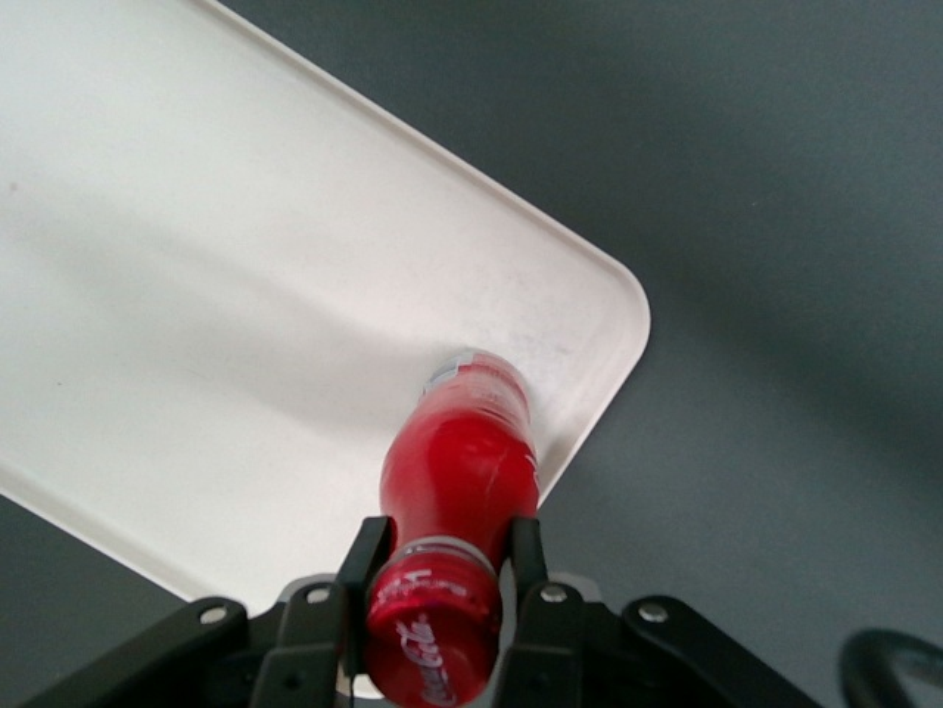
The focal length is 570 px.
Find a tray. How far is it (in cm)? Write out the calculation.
Position in the image: (246, 261)
Edge pixels: (88, 542), (371, 103)
Apparent span = √((371 − 88)² + (542 − 103)²) = 522 px
Physical span ≈ 27.1 cm
Depth = focal length × physical span ÷ apparent span = 570 × 27.1 ÷ 522 = 29.6 cm
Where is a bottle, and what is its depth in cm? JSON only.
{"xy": [460, 468], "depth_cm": 15.6}
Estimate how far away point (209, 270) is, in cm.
28.2
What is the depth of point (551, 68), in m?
0.273
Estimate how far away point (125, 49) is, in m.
0.269
